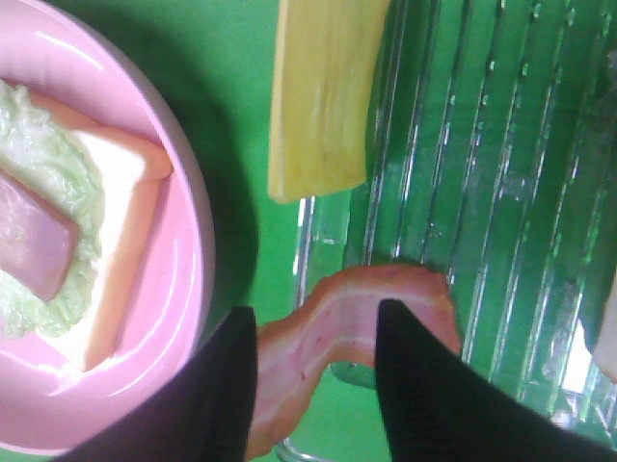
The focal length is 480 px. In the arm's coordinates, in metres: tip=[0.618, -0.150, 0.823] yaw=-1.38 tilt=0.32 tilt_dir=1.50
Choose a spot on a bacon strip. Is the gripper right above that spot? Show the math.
Bacon strip: pixel (333, 327)
Where the gripper would land: (365, 239)
Error right in the picture ≈ -0.007 m
Error up in the picture ≈ -0.029 m
Picture right, in the arm's axes = (cos(yaw), sin(yaw)) = (cos(-1.38), sin(-1.38)) = (0.190, -0.982)
Picture up, in the arm's axes = (-sin(yaw), cos(yaw)) = (0.982, 0.190)
Move = error right · picture right + error up · picture up = -0.007 · (0.190, -0.982) + (-0.029) · (0.982, 0.190) = (-0.030, 0.001) m
New position = tip + move = (0.618, -0.150) + (-0.030, 0.001) = (0.588, -0.149) m
Distance to move = √((-0.030)² + 0.001²) = 0.030 m
Lined up (within 0.02 m)? 0.030 ≥ 0.02, so no
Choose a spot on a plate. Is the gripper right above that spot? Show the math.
Plate: pixel (54, 406)
Where the gripper would land: (365, 239)
Error right in the picture ≈ -0.146 m
Error up in the picture ≈ -0.097 m
Picture right, in the arm's axes = (cos(yaw), sin(yaw)) = (cos(-1.38), sin(-1.38)) = (0.190, -0.982)
Picture up, in the arm's axes = (-sin(yaw), cos(yaw)) = (0.982, 0.190)
Move = error right · picture right + error up · picture up = -0.146 · (0.190, -0.982) + (-0.097) · (0.982, 0.190) = (-0.123, 0.125) m
New position = tip + move = (0.618, -0.150) + (-0.123, 0.125) = (0.495, -0.025) m
Distance to move = √((-0.123)² + 0.125²) = 0.175 m
Lined up (within 0.02 m)? 0.175 ≥ 0.02, so no
